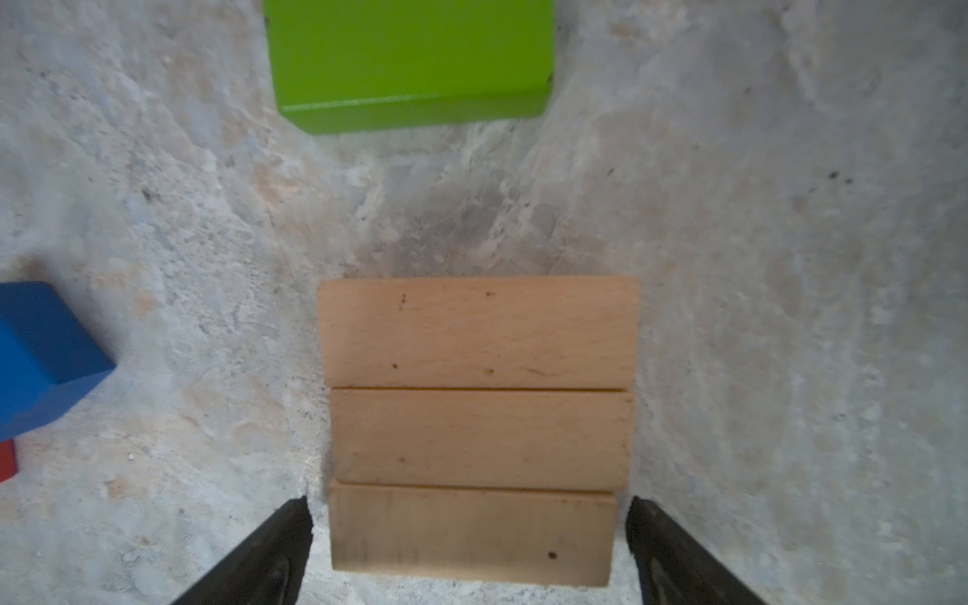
Input: Gripper needs to face the green brick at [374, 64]. What's the shift across and up/down, in cm? Answer in a sentence.
Output: Slide 1.8 centimeters left and 10.1 centimeters up.
